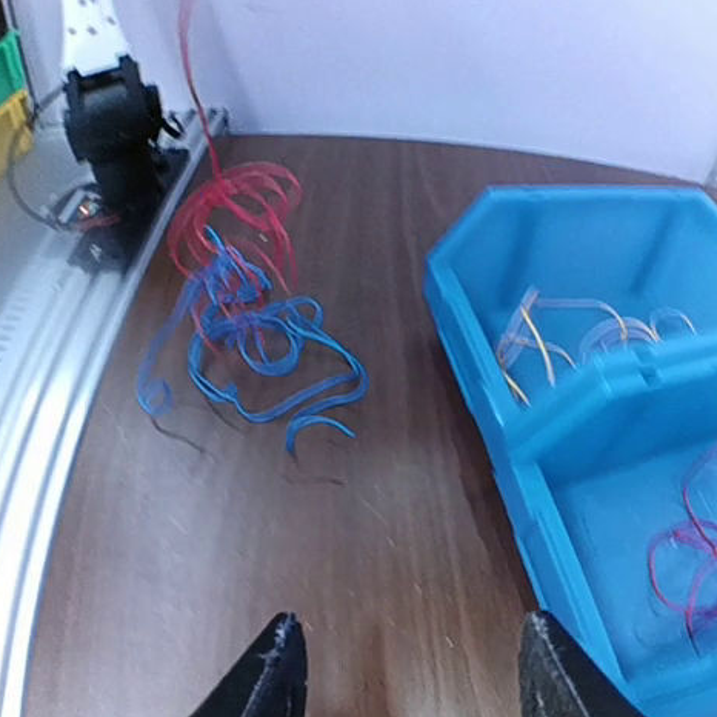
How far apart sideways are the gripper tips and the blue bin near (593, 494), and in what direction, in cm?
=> right: 12.2
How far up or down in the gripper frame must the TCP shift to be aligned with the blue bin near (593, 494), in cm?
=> down: 12.2
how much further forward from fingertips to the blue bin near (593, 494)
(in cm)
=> 19.7
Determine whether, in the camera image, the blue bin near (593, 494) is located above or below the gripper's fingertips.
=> above
